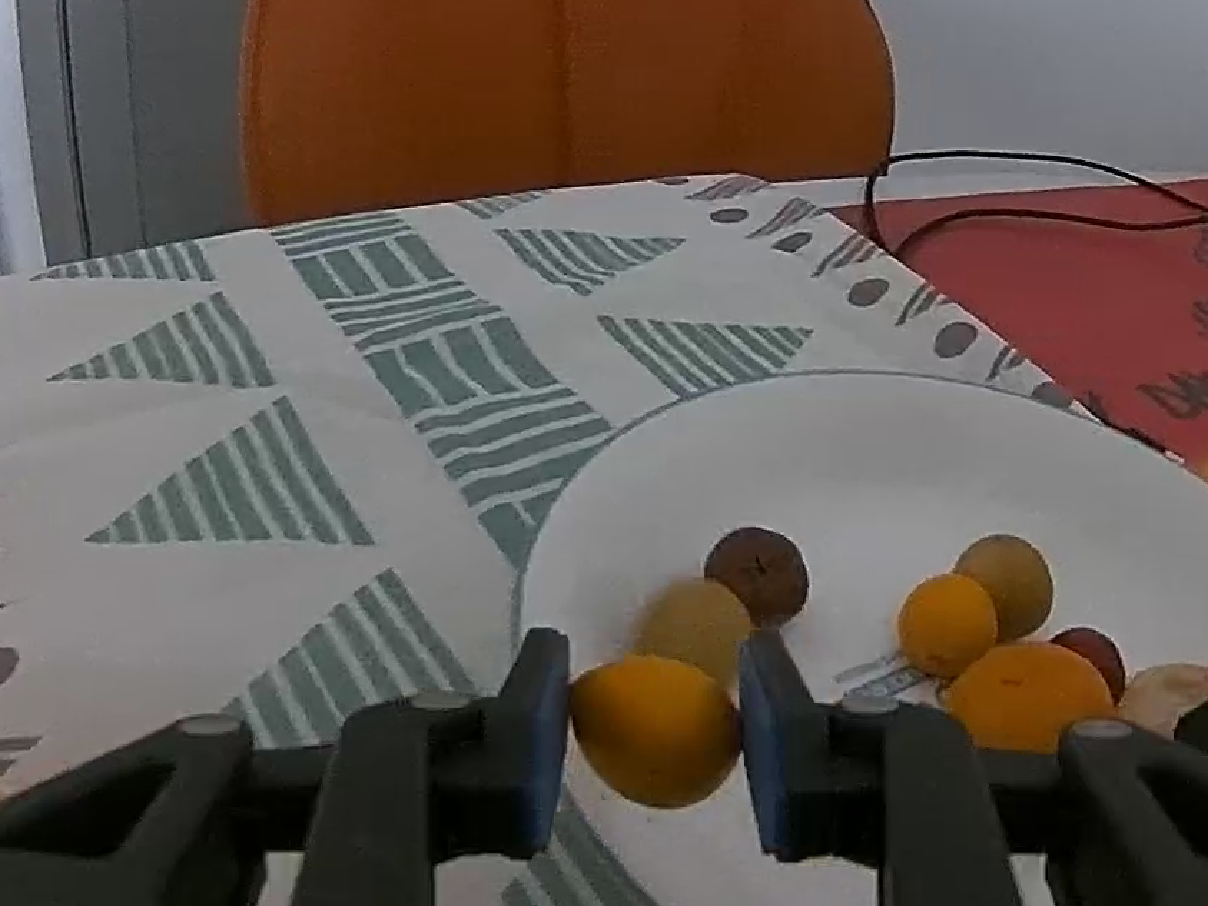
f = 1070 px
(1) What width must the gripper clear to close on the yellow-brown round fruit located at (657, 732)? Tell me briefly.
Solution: That'd be about 19 mm.
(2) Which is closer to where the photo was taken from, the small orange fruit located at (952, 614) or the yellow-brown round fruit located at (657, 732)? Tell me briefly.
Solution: The yellow-brown round fruit is closer to the camera.
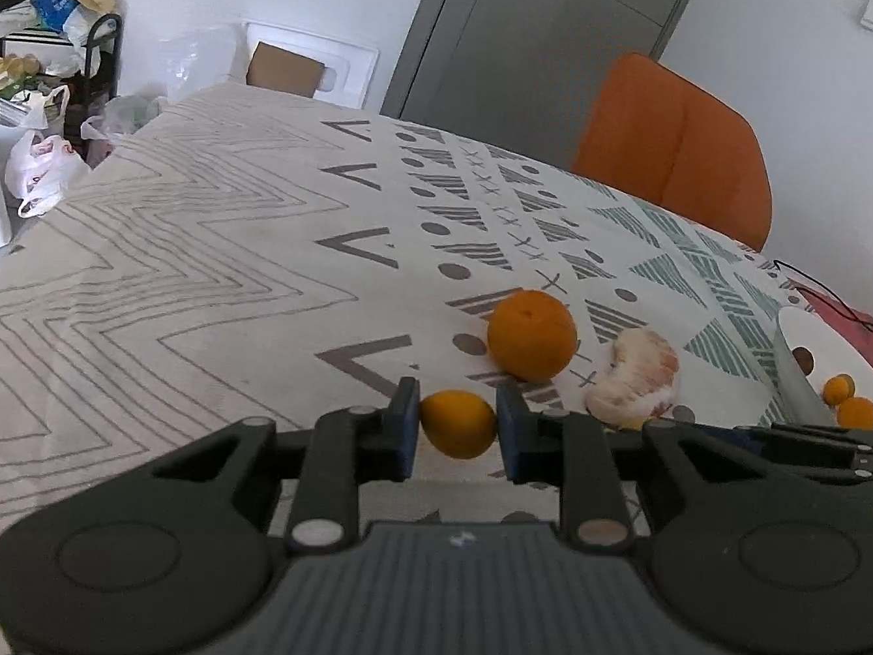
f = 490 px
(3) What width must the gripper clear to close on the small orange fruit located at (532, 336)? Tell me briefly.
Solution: That'd be about 42 mm.
